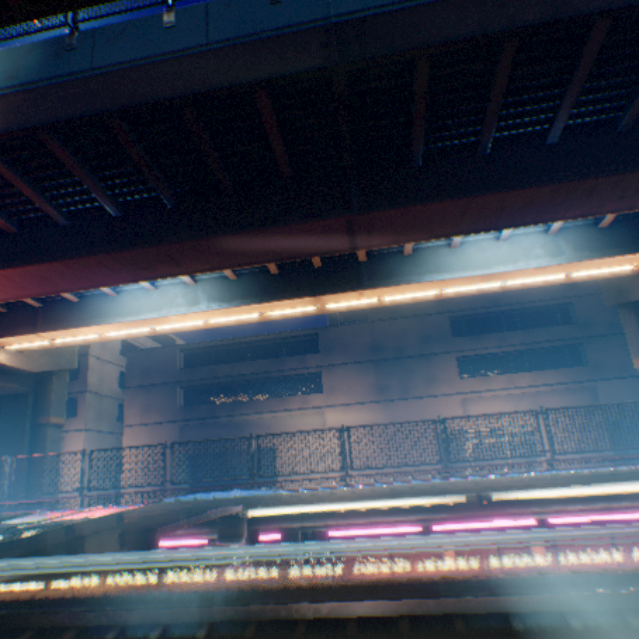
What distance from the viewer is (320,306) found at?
1884cm

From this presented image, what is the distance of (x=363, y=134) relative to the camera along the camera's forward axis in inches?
467

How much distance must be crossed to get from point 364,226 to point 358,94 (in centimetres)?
341

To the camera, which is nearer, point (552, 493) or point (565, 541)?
point (552, 493)

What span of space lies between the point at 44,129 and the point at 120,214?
3.25 m

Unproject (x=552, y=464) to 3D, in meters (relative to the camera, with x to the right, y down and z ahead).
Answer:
(5.45, 3.40, 10.47)

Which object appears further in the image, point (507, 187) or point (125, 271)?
point (125, 271)

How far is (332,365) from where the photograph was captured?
33.1m

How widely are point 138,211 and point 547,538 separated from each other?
13797 mm

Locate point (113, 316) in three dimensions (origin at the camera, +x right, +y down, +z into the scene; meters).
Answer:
(-8.70, -0.09, 18.78)

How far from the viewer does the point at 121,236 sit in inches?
526

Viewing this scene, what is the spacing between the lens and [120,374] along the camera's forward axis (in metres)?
39.8

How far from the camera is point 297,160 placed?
497 inches

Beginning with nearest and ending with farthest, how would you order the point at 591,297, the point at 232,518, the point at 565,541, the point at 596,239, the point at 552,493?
the point at 552,493 → the point at 232,518 → the point at 565,541 → the point at 596,239 → the point at 591,297

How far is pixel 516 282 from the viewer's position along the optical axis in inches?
699

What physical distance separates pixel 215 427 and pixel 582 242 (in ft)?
86.4

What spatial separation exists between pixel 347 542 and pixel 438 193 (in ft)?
30.3

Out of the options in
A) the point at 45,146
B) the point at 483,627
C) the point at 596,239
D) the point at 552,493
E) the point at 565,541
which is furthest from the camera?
the point at 596,239

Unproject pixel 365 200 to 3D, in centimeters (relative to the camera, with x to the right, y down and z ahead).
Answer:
(126, -324, 1252)

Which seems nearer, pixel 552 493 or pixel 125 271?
pixel 552 493

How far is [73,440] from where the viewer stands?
33909 millimetres

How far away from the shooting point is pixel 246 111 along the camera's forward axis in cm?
1087

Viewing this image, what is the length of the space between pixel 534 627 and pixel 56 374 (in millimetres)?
27430
